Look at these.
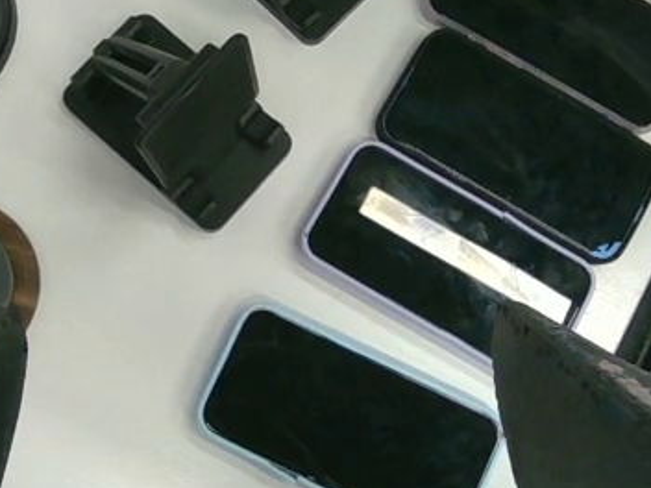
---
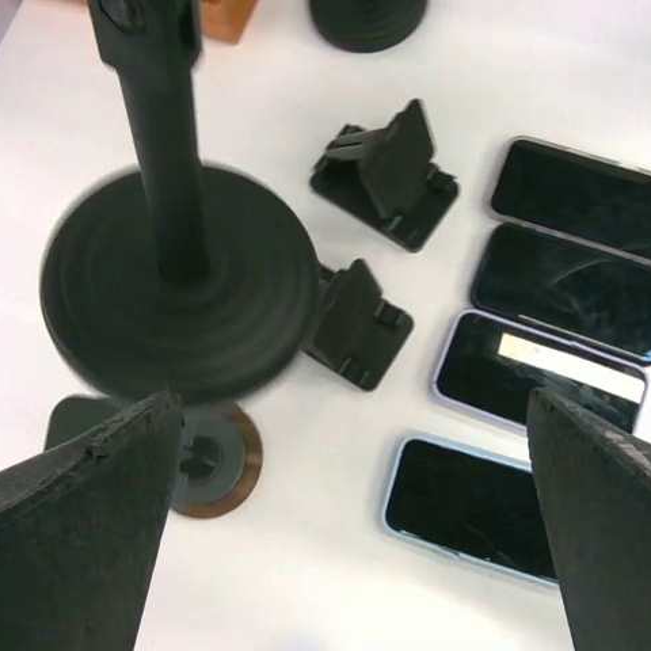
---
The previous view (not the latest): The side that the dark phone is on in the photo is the right.
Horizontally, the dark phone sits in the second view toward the right.
